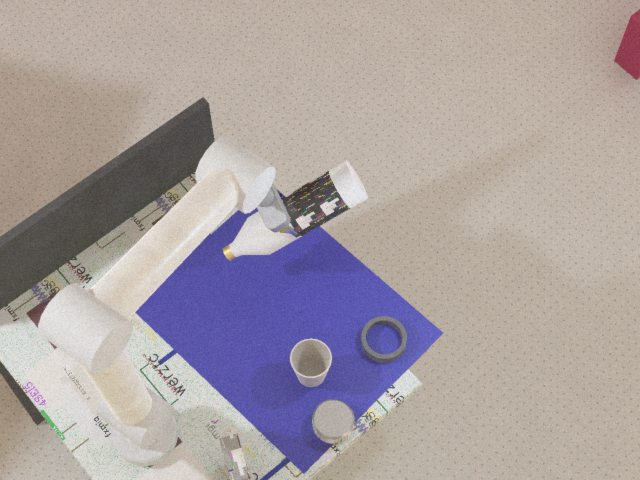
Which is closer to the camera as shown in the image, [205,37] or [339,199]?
[339,199]

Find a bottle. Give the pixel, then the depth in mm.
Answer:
(302,211), 2412 mm

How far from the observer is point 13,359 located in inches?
99.30

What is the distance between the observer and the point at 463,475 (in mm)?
3083

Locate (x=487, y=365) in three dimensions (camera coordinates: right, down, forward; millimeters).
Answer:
(445, 333, 3215)

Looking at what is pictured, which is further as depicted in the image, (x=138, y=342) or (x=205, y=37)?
(x=205, y=37)

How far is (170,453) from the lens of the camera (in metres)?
2.429

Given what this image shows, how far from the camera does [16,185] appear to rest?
345.7 cm

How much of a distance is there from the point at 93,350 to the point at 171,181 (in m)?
0.899

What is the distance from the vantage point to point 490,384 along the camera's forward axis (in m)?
3.191

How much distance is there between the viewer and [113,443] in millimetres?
2410

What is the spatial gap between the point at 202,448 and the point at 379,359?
40.4cm

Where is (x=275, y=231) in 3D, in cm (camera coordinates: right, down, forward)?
(-8.5, -1.6, 231.9)

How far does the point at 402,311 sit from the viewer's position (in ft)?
8.423

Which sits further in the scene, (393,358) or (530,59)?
(530,59)

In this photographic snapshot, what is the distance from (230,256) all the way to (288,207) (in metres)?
0.164

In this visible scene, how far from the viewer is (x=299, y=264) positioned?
8.584 ft

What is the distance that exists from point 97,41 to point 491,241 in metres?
1.339
